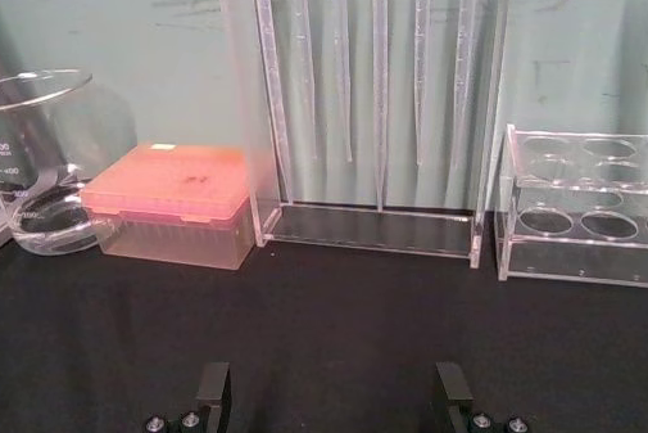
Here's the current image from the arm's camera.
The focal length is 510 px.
the tip box_width	4.6 inches
depth of the tip box	13.2 inches
